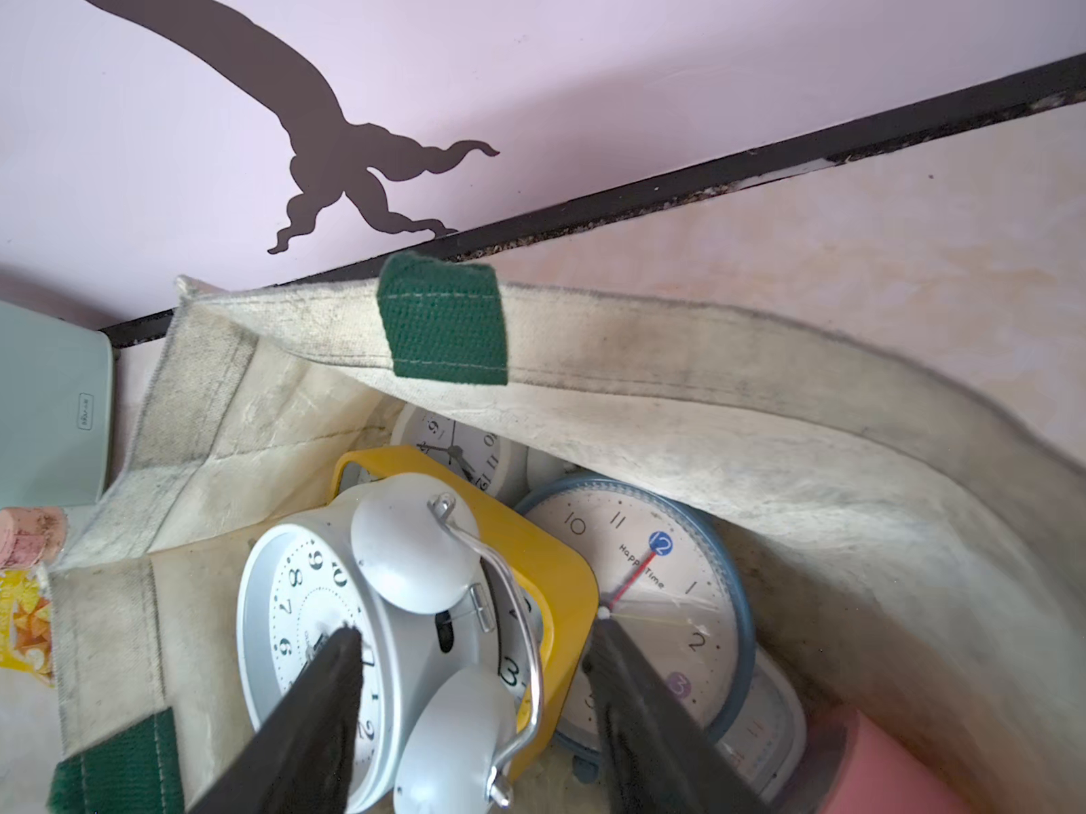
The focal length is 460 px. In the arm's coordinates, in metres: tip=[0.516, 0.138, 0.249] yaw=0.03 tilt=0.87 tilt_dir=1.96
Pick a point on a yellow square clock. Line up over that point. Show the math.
Yellow square clock: pixel (544, 557)
Spot straight below the gripper: (583, 606)
Gap right in the image ≈ -0.015 m
Gap up in the image ≈ 0.018 m
Image right, in the arm's axes = (cos(yaw), sin(yaw)) = (cos(0.03), sin(0.03)) = (1.000, 0.030)
Image up, in the arm's axes = (-sin(yaw), cos(yaw)) = (-0.030, 1.000)
Move = gap right × image right + gap up × image up = -0.015 × (1.000, 0.030) + 0.018 × (-0.030, 1.000) = (-0.016, 0.018) m
Target = tip + move = (0.516, 0.138) + (-0.016, 0.018) = (0.500, 0.156) m
Distance to move = √((-0.016)² + 0.018²) = 0.024 m
Lined up already (within 0.02 m)? 0.024 ≥ 0.02, so no
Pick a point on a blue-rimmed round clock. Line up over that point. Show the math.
Blue-rimmed round clock: pixel (666, 585)
Spot straight below the gripper: (583, 606)
Gap right in the image ≈ 0.035 m
Gap up in the image ≈ 0.008 m
Image right, in the arm's axes = (cos(yaw), sin(yaw)) = (cos(0.03), sin(0.03)) = (1.000, 0.030)
Image up, in the arm's axes = (-sin(yaw), cos(yaw)) = (-0.030, 1.000)
Move = gap right × image right + gap up × image up = 0.035 × (1.000, 0.030) + 0.008 × (-0.030, 1.000) = (0.035, 0.009) m
Target = tip + move = (0.516, 0.138) + (0.035, 0.009) = (0.551, 0.147) m
Distance to move = √(0.035² + 0.009²) = 0.036 m
Lined up already (within 0.02 m)? 0.036 ≥ 0.02, so no
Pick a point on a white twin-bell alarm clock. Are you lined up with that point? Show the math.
White twin-bell alarm clock: pixel (405, 635)
Spot straight below the gripper: (583, 606)
Gap right in the image ≈ -0.049 m
Gap up in the image ≈ -0.007 m
Image right, in the arm's axes = (cos(yaw), sin(yaw)) = (cos(0.03), sin(0.03)) = (1.000, 0.030)
Image up, in the arm's axes = (-sin(yaw), cos(yaw)) = (-0.030, 1.000)
Move = gap right × image right + gap up × image up = -0.049 × (1.000, 0.030) + (-0.007) × (-0.030, 1.000) = (-0.049, -0.008) m
Target = tip + move = (0.516, 0.138) + (-0.049, -0.008) = (0.467, 0.130) m
Distance to move = √((-0.049)² + (-0.008)²) = 0.050 m
Lined up (within 0.02 m)? 0.050 ≥ 0.02, so no
